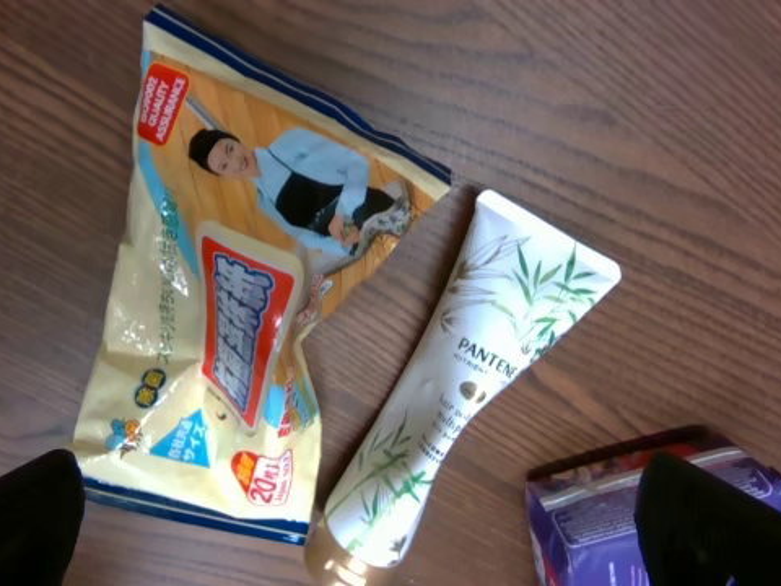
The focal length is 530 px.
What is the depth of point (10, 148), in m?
0.24
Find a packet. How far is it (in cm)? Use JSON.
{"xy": [280, 194], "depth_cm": 20.1}
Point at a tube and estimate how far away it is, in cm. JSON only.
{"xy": [531, 279], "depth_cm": 24.0}
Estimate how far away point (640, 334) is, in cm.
29.0
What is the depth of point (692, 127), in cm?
25.9
